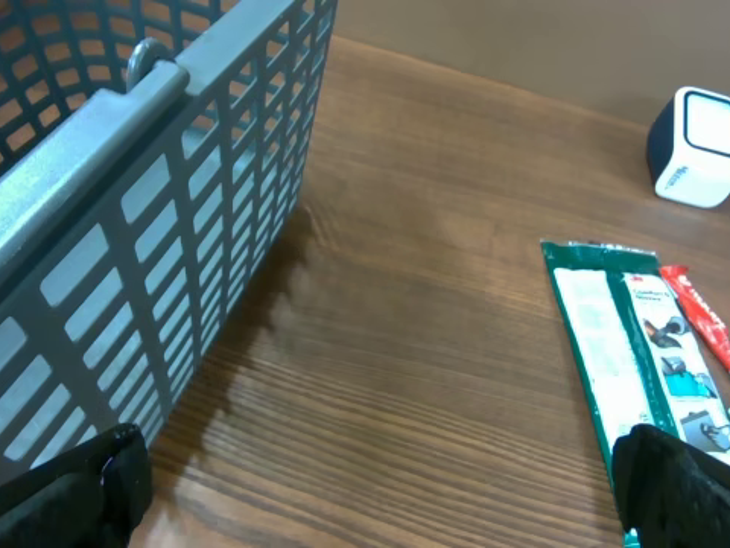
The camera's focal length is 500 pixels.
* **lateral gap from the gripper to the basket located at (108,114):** 78 mm to the left
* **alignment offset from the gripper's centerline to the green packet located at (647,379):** 225 mm to the right, 198 mm down
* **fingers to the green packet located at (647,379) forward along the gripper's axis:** 275 mm
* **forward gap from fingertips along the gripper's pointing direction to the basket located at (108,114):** 72 mm
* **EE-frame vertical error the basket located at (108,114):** 52 mm up
